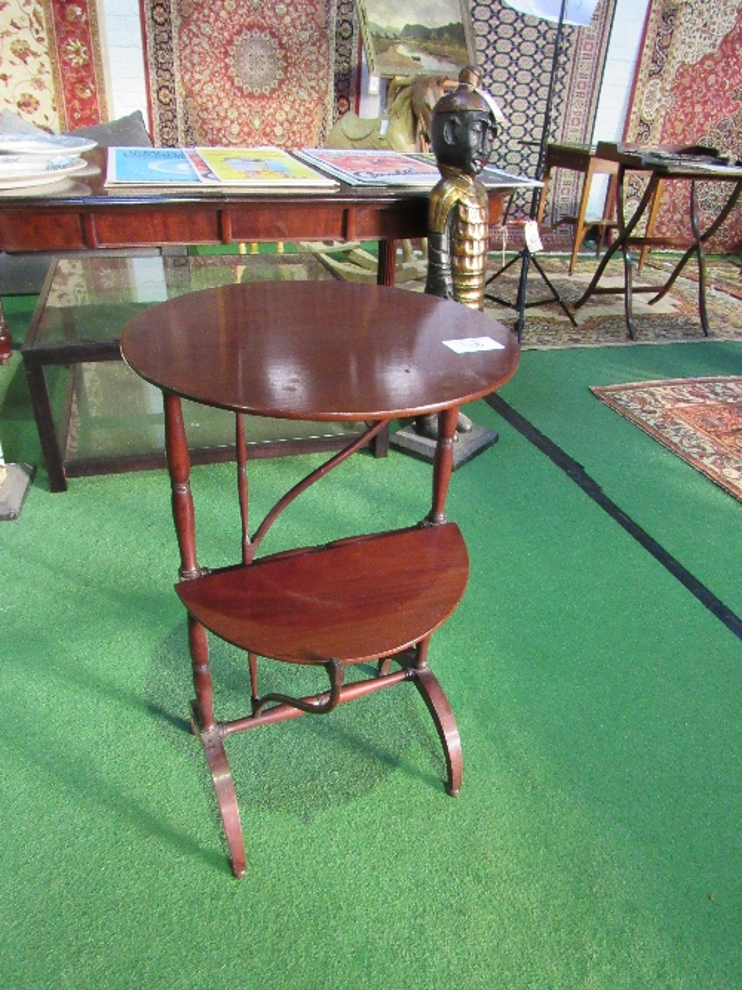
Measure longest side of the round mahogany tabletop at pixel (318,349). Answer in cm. 46 cm.
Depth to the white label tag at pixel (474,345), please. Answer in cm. 121 cm.
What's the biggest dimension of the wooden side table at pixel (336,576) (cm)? 74 cm.
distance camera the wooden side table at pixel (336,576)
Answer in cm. 130 cm.
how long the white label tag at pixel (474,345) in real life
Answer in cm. 7 cm.
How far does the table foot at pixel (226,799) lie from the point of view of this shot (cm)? 128 cm.
